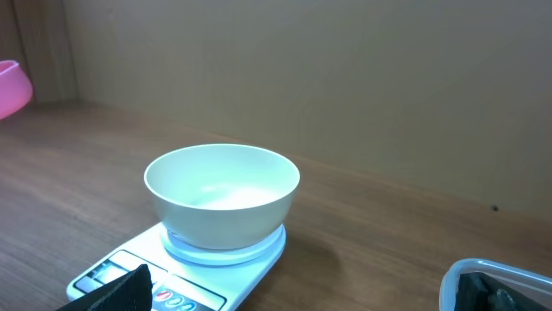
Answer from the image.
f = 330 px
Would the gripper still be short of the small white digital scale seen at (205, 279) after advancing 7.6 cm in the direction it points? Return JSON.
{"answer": true}

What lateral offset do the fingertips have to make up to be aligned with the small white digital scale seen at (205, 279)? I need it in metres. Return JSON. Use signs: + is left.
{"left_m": 0.104}

